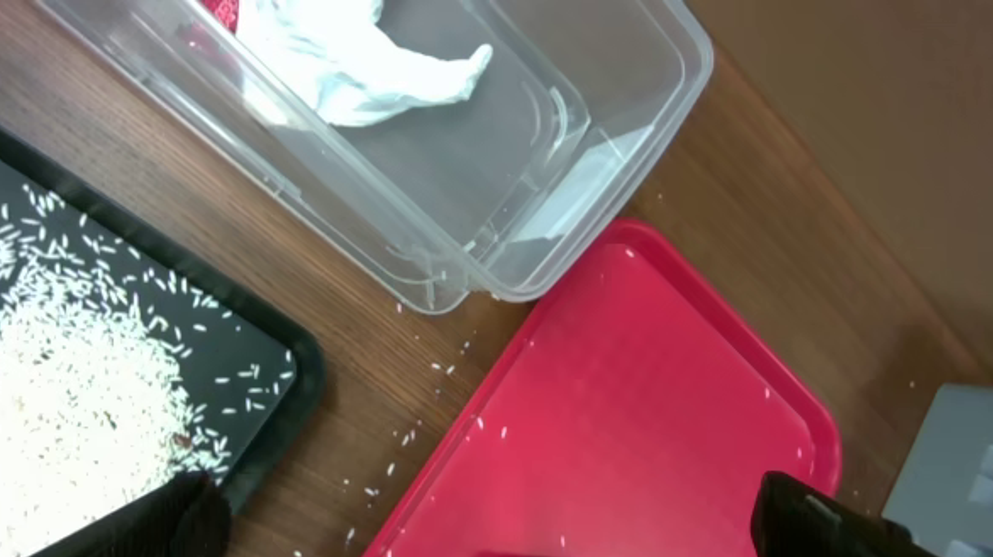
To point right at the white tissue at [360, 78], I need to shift 7.3 cm to the left and 5.2 cm up.
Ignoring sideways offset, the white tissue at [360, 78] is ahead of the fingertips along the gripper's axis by 25.6 cm.
